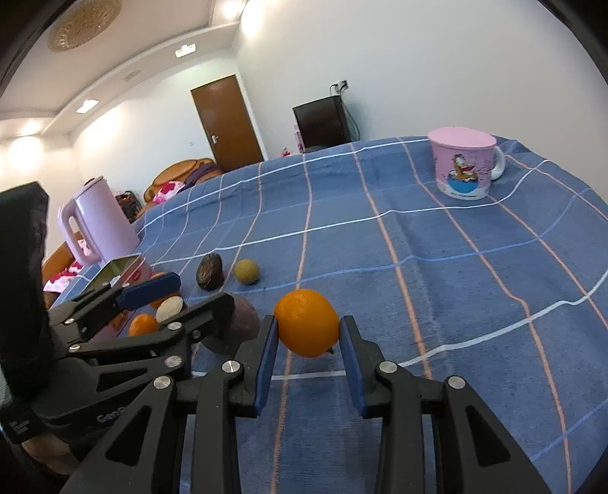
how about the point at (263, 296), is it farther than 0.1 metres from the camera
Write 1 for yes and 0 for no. 1
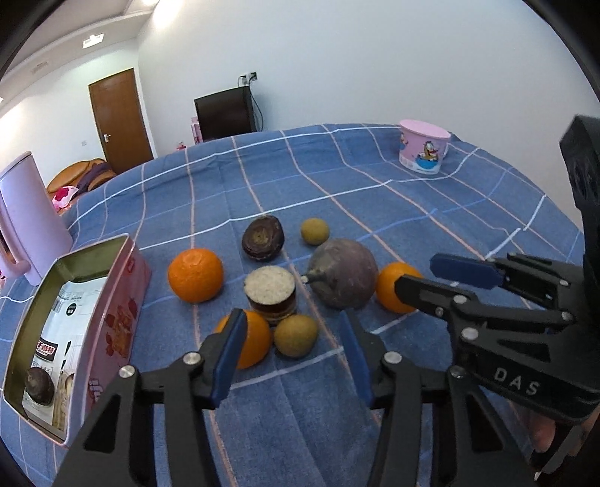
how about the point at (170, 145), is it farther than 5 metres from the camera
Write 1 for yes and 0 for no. 0
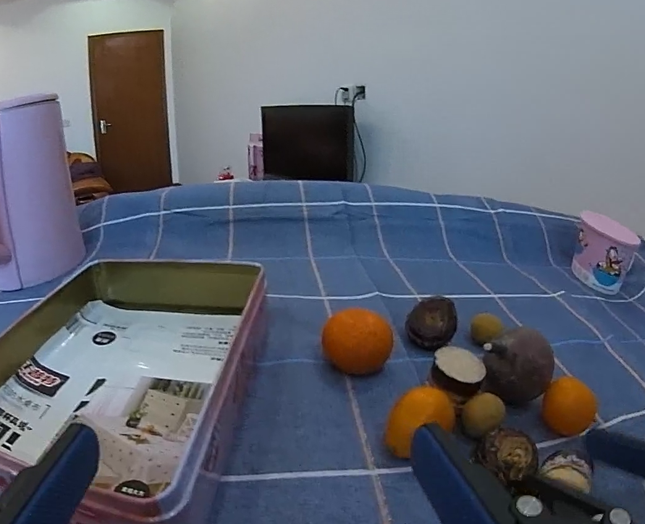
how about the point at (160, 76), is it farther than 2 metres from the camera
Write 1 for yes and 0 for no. 1
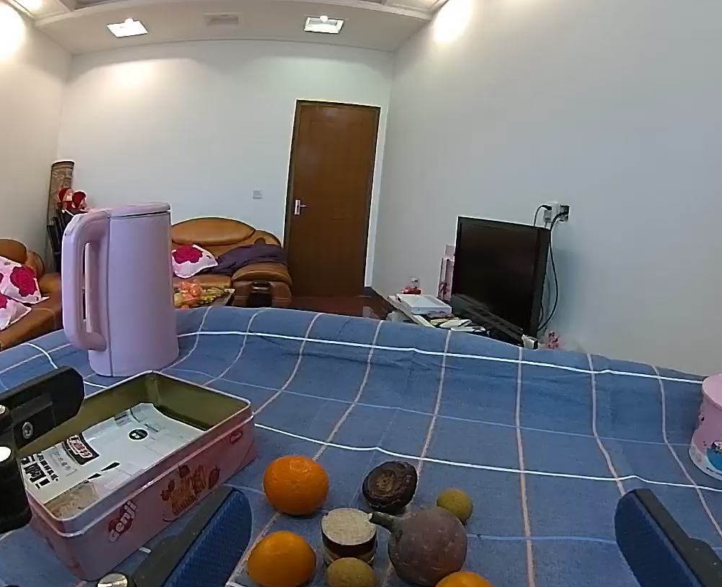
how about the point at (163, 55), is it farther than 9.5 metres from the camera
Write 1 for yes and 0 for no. 0
